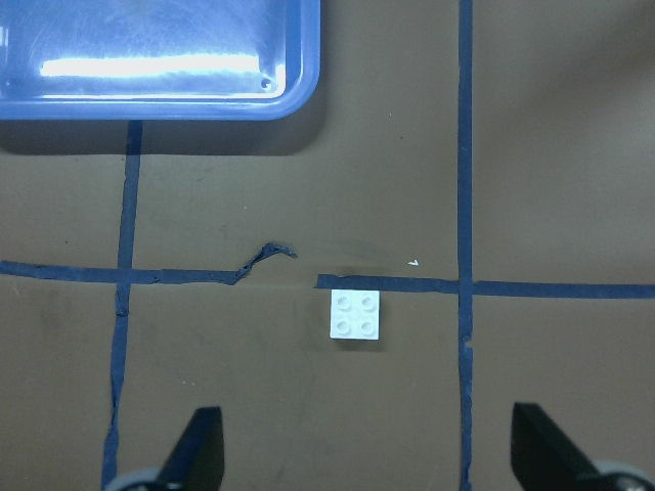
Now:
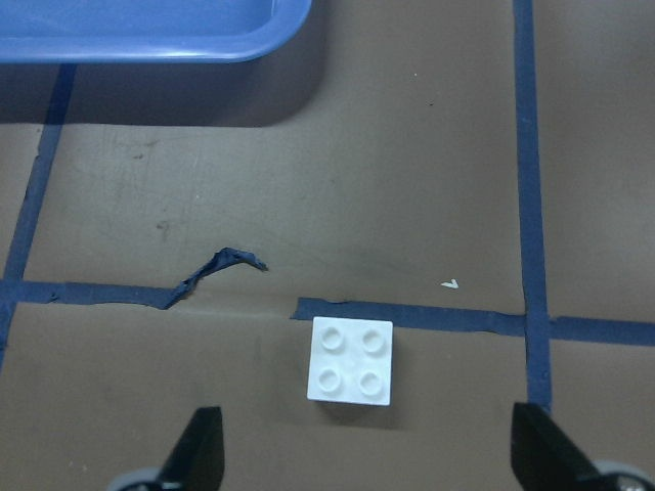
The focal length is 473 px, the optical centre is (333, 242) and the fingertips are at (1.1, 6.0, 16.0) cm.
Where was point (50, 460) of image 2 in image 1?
[170, 381]
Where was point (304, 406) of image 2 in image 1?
[326, 341]
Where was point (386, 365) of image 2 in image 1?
[376, 316]
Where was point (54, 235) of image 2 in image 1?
[149, 237]
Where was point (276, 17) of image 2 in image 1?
[297, 86]
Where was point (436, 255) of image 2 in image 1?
[404, 244]
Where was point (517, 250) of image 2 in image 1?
[455, 238]
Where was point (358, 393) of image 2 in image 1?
[360, 333]
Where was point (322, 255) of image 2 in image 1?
[332, 246]
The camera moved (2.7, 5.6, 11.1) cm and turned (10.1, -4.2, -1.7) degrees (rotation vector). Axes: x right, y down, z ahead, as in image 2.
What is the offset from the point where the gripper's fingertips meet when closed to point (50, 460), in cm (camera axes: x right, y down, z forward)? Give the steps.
In image 1: (170, 381)
Lens distortion: small
Without the rotation = (170, 381) rotated by (-10.1, 4.2, 1.7) degrees = (193, 468)
Parallax in x = 193 - 50 = 143 px
Pixels from centre = 193 - 333 = -140 px
Depth = (focal length * move right - pixels from centre * move ahead) / parallax = (473 * 2.7 - (-140) * 11.1) / 143 = (1277.1 - (-1554)) / 143 = 2831.1 / 143 = 19.8 cm
Right of the camera = (x - centre x) * depth / focal length = (50 - 333) * 19.8 / 473 = -11.8 cm
Down from the camera = (y - centre y) * depth / focal length = (460 - 242) * 19.8 / 473 = 9.1 cm
From the fingertips = (right, down, depth) - fingertips = (-11.8, 9.1, 19.8) - (1.1, 6.0, 16.0) = (-12.9, 3.1, 3.8) cm
Would closing now pinch that exact spot? no
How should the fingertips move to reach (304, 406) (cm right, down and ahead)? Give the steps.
In image 1: (326, 341)
Lens distortion: small
Without the rotation = (326, 341) rotated by (-10.1, 4.2, 1.7) degrees = (357, 433)
Parallax in x = 357 - 304 = 53 px
Pixels from centre = 357 - 333 = 24 px
Depth = (focal length * move right - pixels from centre * move ahead) / parallax = (473 * 2.7 - 24 * 11.1) / 53 = (1277.1 - 266.4) / 53 = 1010.7 / 53 = 19.1 cm
Right of the camera = (x - centre x) * depth / focal length = (304 - 333) * 19.1 / 473 = -1.2 cm
Down from the camera = (y - centre y) * depth / focal length = (406 - 242) * 19.1 / 473 = 6.6 cm
From the fingertips = (right, down, depth) - fingertips = (-1.2, 6.6, 19.1) - (1.1, 6.0, 16.0) = (-2.3, 0.6, 3.1) cm
Would closing now pinch that exact spot? no
